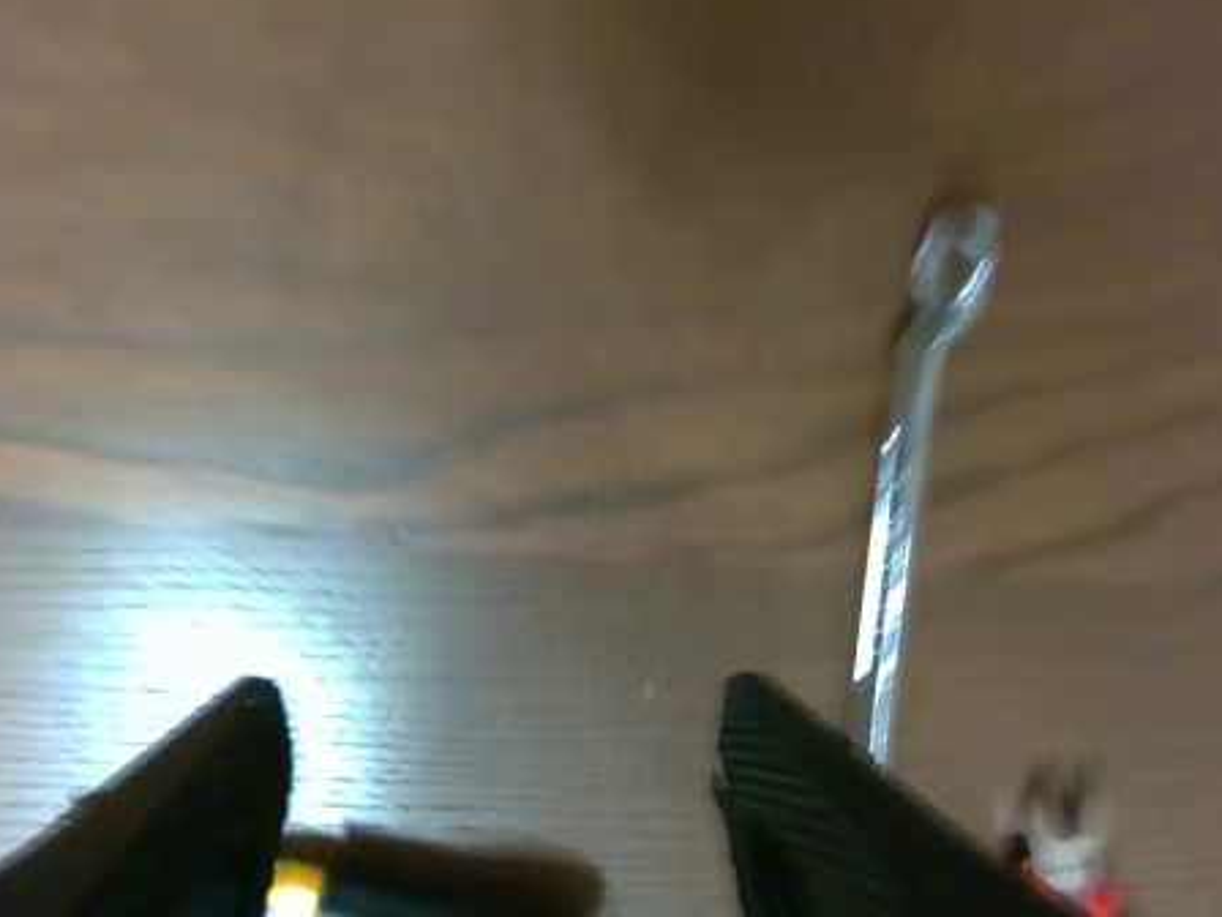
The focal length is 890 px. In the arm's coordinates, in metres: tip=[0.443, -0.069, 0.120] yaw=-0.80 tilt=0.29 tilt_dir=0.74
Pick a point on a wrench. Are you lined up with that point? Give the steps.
Wrench: at (961, 244)
Where the gripper would land: (484, 488)
Error right in the image ≈ 0.115 m
Error up in the image ≈ 0.062 m
Image right, in the arm's axes = (cos(yaw), sin(yaw)) = (cos(-0.80), sin(-0.80)) = (0.697, -0.717)
Image up, in the arm's axes = (-sin(yaw), cos(yaw)) = (0.717, 0.697)
Move = error right × image right + error up × image up = 0.115 × (0.697, -0.717) + 0.062 × (0.717, 0.697) = (0.125, -0.039) m
Goal = tip + move = (0.443, -0.069) + (0.125, -0.039) = (0.568, -0.108) m
Length of the move = √(0.125² + (-0.039)²) = 0.131 m
Lined up (within 0.02 m)? 0.131 ≥ 0.02, so no
